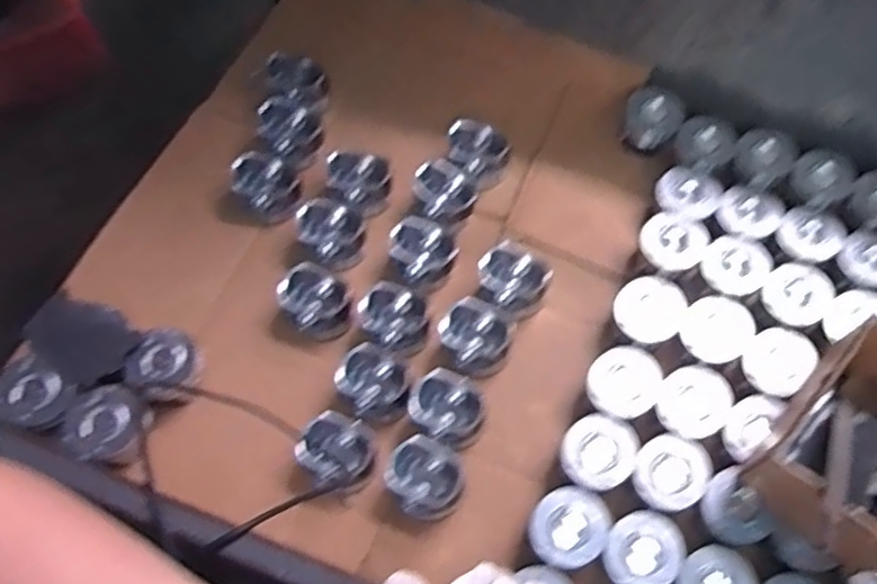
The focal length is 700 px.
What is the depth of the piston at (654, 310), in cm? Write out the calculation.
Edge pixels: (612, 308), (687, 308)
Real size ≈ 8.5 cm
Size in pixels = 687 − 612 = 75 px
Distance = focal length × real size ÷ size in pixels = 700 × 8.5 ÷ 75 = 79.3 cm
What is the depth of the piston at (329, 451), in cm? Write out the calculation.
Edge pixels: (293, 450), (375, 450)
Real size ≈ 8.6 cm
Size in pixels = 375 − 293 = 82 px
Distance = focal length × real size ÷ size in pixels = 700 × 8.6 ÷ 82 = 73.4 cm
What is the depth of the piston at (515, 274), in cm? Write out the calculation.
Edge pixels: (481, 258), (542, 298)
Real size ≈ 8.7 cm
Size in pixels = √((542 − 481)² + (298 − 258)²) = 73 px
Distance = focal length × real size ÷ size in pixels = 700 × 8.7 ÷ 73 = 83.4 cm
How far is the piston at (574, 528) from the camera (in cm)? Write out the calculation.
Edge pixels: (527, 524), (611, 524)
Real size ≈ 8.6 cm
Size in pixels = 611 − 527 = 84 px
Distance = focal length × real size ÷ size in pixels = 700 × 8.6 ÷ 84 = 71.7 cm
